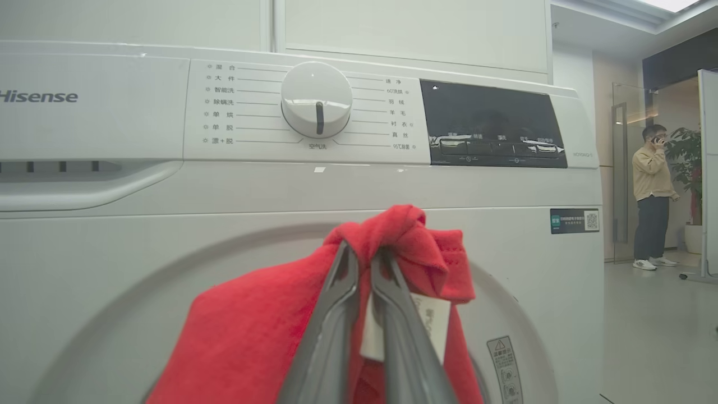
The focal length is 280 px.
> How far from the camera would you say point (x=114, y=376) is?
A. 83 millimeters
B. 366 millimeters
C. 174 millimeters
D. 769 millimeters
C
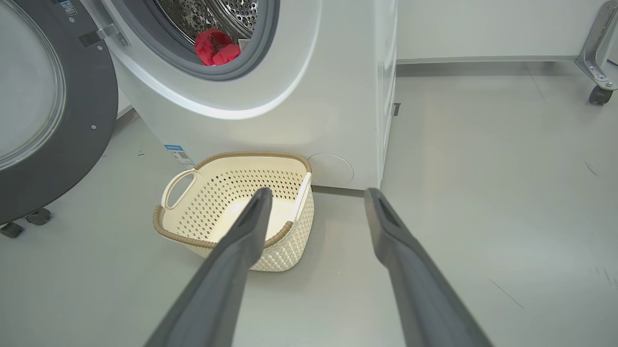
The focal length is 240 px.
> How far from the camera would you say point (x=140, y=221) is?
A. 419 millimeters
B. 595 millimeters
B
